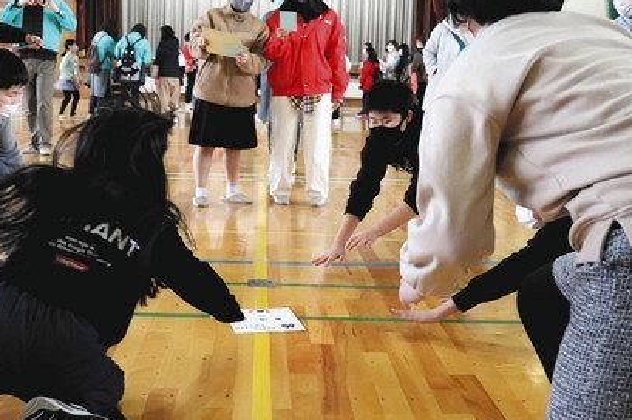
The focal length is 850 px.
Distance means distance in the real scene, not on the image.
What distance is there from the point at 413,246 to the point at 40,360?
105cm

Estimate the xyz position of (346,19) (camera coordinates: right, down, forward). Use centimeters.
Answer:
(77, -479, 2148)

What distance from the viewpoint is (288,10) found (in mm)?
5757

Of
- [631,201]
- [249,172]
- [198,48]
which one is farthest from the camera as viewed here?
[249,172]

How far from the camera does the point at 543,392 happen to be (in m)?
2.67

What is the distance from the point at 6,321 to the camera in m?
1.96

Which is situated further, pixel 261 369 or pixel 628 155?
pixel 261 369

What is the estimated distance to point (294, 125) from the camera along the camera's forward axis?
5.95 m

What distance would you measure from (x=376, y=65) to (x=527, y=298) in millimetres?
13800

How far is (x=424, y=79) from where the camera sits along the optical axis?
14.1m

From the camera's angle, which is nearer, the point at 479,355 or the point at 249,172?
the point at 479,355

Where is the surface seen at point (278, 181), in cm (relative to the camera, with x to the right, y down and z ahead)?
(-26, -20, 602)

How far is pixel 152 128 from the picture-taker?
1993 millimetres

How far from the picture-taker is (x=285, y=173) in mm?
6000

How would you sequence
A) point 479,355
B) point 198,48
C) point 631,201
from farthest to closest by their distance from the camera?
point 198,48 > point 479,355 > point 631,201

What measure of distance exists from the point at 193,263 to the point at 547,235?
98cm

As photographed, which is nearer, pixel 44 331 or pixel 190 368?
pixel 44 331

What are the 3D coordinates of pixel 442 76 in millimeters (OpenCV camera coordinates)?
(202, -214, 1376)

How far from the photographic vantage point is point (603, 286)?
1.22 meters

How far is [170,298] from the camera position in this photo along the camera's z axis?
11.7 ft

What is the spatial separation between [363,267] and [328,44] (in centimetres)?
217

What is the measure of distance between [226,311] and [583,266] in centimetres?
125

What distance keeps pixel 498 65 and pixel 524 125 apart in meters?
0.10
